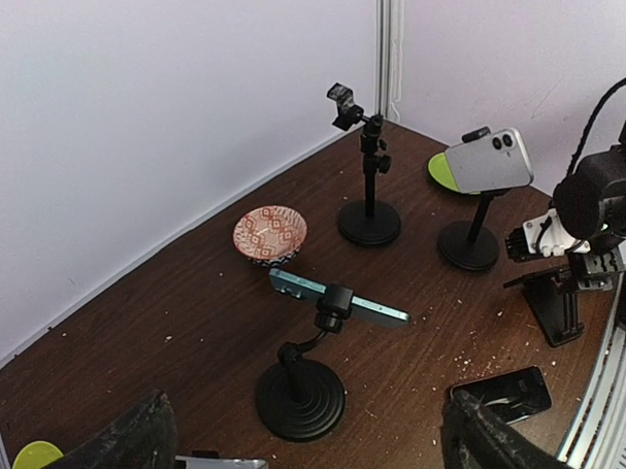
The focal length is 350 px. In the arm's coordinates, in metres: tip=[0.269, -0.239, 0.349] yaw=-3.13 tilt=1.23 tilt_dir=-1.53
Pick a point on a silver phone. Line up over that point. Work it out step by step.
Silver phone: pixel (494, 162)
Going straight down, the gripper lands: below the image
Gap right in the image ~ 0.219 m
Gap up in the image ~ 0.308 m
Image right, in the arm's axes = (cos(yaw), sin(yaw)) = (cos(-3.13), sin(-3.13)) = (-1.000, -0.012)
Image up, in the arm's axes = (-sin(yaw), cos(yaw)) = (0.012, -1.000)
Move = gap right * image right + gap up * image up = 0.219 * (-1.000, -0.012) + 0.308 * (0.012, -1.000) = (-0.215, -0.311) m
Target = tip + move = (0.269, -0.239) + (-0.215, -0.311) = (0.054, -0.550) m
Distance to move = sqrt((-0.215)**2 + (-0.311)**2) = 0.378 m
Lined up before the move (within 0.02 m)? 0.378 >= 0.02, so no
